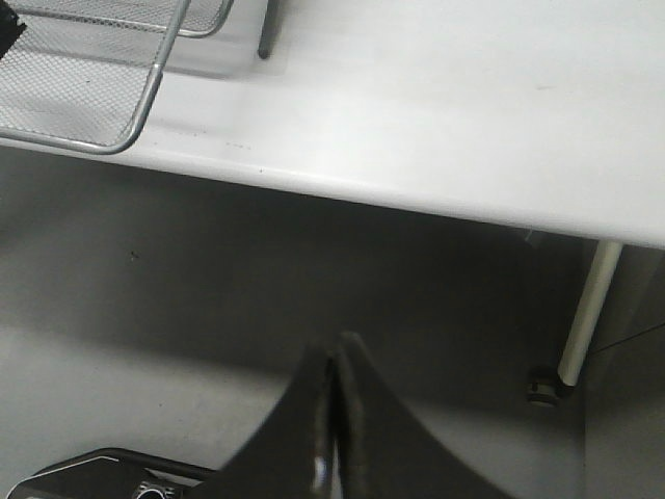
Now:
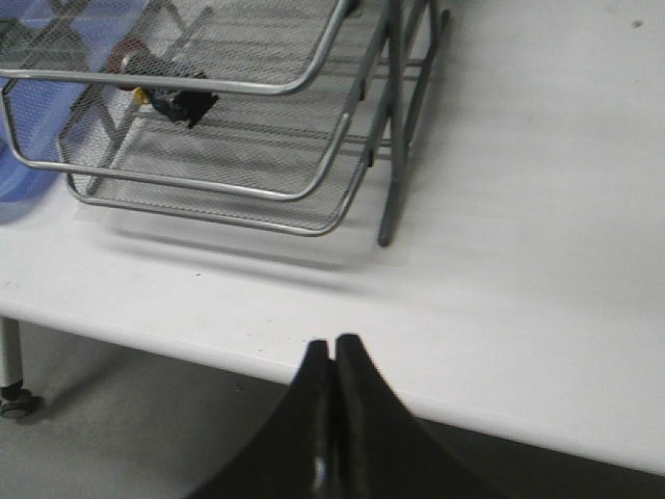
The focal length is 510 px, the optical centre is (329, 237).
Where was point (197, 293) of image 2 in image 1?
[90, 98]
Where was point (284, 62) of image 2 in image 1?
out of view
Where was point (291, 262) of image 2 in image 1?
[179, 71]
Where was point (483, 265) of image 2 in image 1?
[346, 73]
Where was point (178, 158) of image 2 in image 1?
out of view
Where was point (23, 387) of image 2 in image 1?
out of view
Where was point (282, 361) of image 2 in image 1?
[175, 151]
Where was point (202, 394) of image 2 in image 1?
[95, 263]
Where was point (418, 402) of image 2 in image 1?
[291, 176]
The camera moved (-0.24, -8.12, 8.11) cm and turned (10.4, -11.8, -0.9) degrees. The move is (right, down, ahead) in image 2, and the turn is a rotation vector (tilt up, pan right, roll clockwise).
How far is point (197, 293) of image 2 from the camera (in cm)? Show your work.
Same point in image 1: (90, 98)
Lens distortion: small
Corrected for the turn = (90, 98) rotated by (-10.4, 11.8, 0.9) degrees = (215, 197)
Disparity in y = 197 - 293 = -96 px
Pixels from centre = 197 - 237 = -40 px
Depth = (focal length * move down - pixels from centre * move ahead) / disparity = (510 * (-8.12) - (-40) * 8.11) / (-96) = (-4141.2 - (-324.4)) / (-96) = -3816.8 / (-96) = 39.8 cm
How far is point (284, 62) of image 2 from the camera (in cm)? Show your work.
Same point in image 1: out of view, so can't triangulate
Depth ~ 28.5 cm
